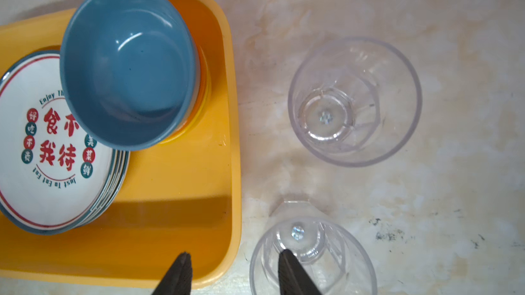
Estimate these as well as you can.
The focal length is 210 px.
If the gripper's fingertips can travel only 13 inches, is the blue bowl located at x=129, y=54 out of reach? Answer yes or no.
Answer: no
Are the robot's fingers to the left of the yellow-orange plastic bin located at x=173, y=212? Answer yes or no.
Answer: no
Determine whether a 4 inches forward translation of the gripper leaves the fingertips short of the point level with the yellow-orange plastic bin located at x=173, y=212. Answer yes or no.
Answer: yes
Down or up in the picture: which way must the yellow-orange plastic bin located at x=173, y=212 go to end up at the blue bowl located at x=129, y=54?
Answer: up
